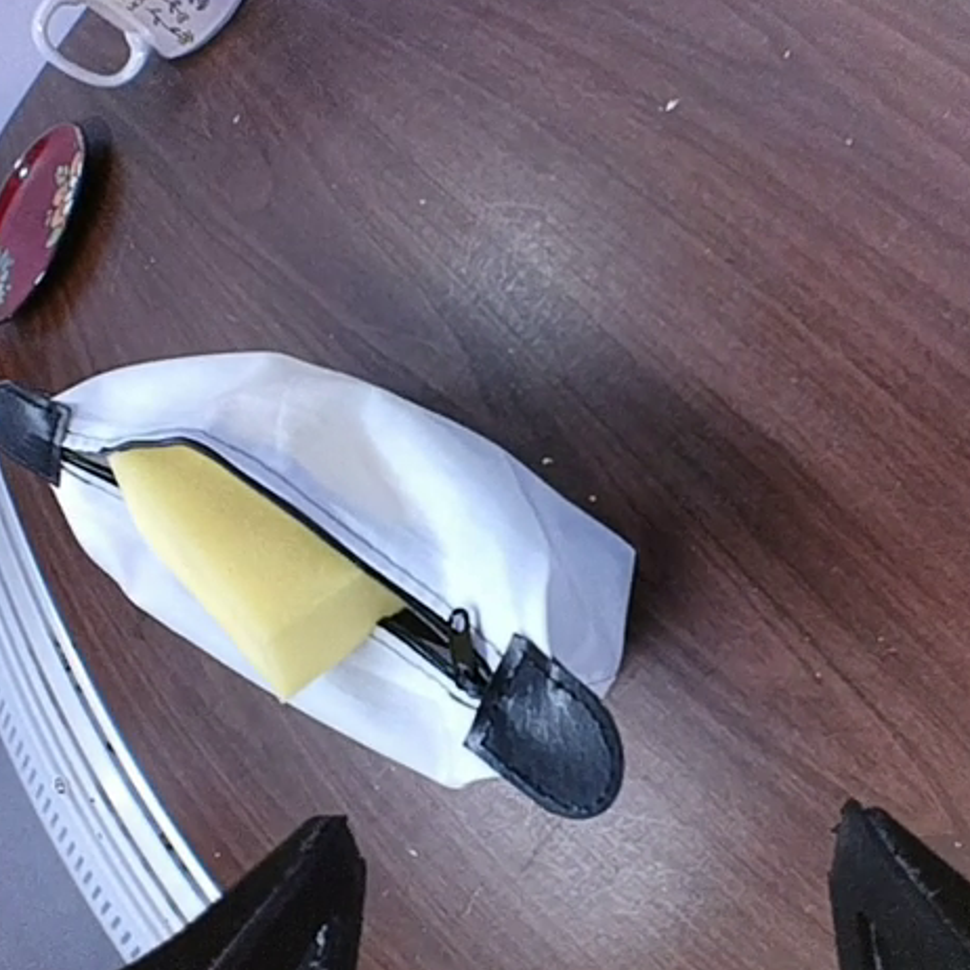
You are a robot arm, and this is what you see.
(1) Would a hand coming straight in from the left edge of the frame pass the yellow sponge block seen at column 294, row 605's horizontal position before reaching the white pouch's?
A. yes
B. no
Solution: A
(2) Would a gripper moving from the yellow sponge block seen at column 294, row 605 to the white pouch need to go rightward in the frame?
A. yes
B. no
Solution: A
